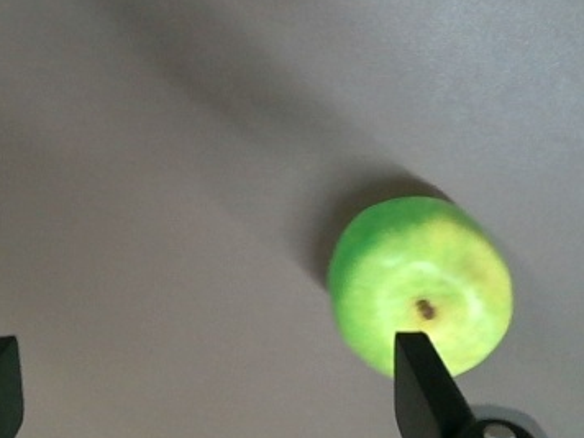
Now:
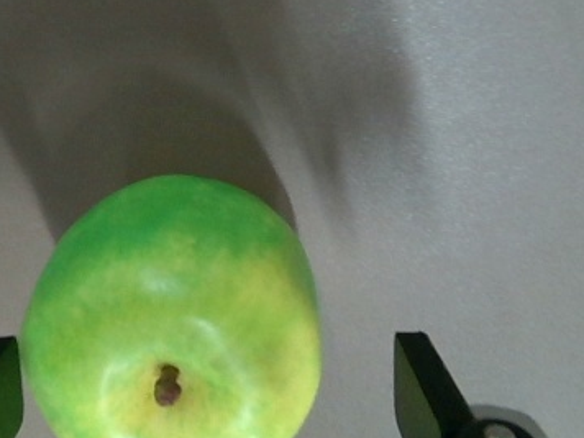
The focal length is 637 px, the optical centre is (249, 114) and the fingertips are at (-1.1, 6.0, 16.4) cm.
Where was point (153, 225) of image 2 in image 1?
[370, 233]
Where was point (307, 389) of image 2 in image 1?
[500, 273]
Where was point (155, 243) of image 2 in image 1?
[376, 240]
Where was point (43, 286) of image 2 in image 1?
[334, 292]
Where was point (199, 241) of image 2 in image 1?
[397, 227]
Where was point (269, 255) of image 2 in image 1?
[437, 215]
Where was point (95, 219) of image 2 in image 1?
[340, 247]
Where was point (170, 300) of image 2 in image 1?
[399, 261]
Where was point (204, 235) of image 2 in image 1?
[397, 223]
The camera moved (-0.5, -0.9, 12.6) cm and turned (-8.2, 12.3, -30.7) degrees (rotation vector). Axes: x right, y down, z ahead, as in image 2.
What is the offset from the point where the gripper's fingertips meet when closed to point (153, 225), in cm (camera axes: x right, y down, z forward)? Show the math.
Same point in image 1: (370, 233)
Lens distortion: small
Corrected for the turn = (370, 233) rotated by (8.2, -12.3, 30.7) degrees = (185, 152)
Shift in y = 152 - 225 = -73 px
Pixels from centre = 152 - 114 = 38 px
Depth = (focal length * move down - pixels from centre * move ahead) / shift = (637 * (-0.9) - 38 * 12.6) / (-73) = (-573.3 - 478.8) / (-73) = -1052.1 / (-73) = 14.4 cm
Right of the camera = (x - centre x) * depth / focal length = (153 - 249) * 14.4 / 637 = -2.2 cm
Down from the camera = (y - centre y) * depth / focal length = (225 - 114) * 14.4 / 637 = 2.5 cm
From the fingertips = (right, down, depth) - fingertips = (-2.2, 2.5, 14.4) - (-1.1, 6.0, 16.4) = (-1.1, -3.5, -2.0) cm
Between the fingers? no
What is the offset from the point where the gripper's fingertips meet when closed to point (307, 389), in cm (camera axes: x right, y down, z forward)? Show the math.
Same point in image 1: (500, 273)
Lens distortion: small
Corrected for the turn = (500, 273) rotated by (8.2, -12.3, 30.7) degrees = (270, 240)
Shift in y = 240 - 389 = -149 px
Pixels from centre = 240 - 114 = 126 px
Depth = (focal length * move down - pixels from centre * move ahead) / shift = (637 * (-0.9) - 126 * 12.6) / (-149) = (-573.3 - 1587.6) / (-149) = -2160.9 / (-149) = 14.5 cm
Right of the camera = (x - centre x) * depth / focal length = (307 - 249) * 14.5 / 637 = 1.3 cm
Down from the camera = (y - centre y) * depth / focal length = (389 - 114) * 14.5 / 637 = 6.3 cm
From the fingertips = (right, down, depth) - fingertips = (1.3, 6.3, 14.5) - (-1.1, 6.0, 16.4) = (2.4, 0.3, -1.9) cm
Between the fingers? maybe
